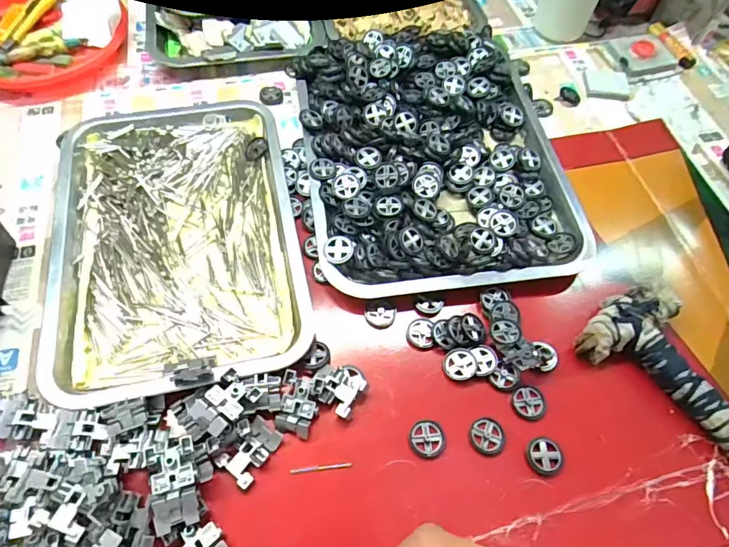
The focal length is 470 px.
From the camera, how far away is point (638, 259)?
0.46 meters

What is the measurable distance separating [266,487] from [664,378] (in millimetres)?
327

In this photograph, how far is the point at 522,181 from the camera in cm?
48.9

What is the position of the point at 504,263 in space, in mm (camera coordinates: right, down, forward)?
(127, -9, 431)

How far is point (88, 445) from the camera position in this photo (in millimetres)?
339

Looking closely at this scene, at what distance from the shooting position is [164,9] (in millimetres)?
595

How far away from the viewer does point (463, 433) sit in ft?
1.22

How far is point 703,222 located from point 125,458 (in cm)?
56.5

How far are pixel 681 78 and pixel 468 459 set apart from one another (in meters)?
0.55

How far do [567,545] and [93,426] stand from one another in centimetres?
35.0

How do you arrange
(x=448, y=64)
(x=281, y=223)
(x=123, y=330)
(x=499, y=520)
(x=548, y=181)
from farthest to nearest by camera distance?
(x=448, y=64)
(x=548, y=181)
(x=281, y=223)
(x=123, y=330)
(x=499, y=520)

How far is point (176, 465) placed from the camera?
1.054ft

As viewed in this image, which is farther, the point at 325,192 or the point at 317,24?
the point at 317,24

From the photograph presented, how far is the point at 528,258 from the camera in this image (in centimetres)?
44.1

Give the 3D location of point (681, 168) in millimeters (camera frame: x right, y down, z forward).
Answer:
(348, -115, 519)

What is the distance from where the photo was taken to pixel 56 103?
1.746 ft

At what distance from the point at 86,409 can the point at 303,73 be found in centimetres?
40.1

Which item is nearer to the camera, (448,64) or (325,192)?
(325,192)

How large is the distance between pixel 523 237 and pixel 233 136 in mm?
322

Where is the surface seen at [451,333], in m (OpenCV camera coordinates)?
(0.075, 0.051, 0.406)

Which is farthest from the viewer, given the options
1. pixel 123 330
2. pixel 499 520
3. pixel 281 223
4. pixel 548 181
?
pixel 548 181

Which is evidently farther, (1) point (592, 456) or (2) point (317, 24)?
(2) point (317, 24)

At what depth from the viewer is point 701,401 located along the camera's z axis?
374 millimetres
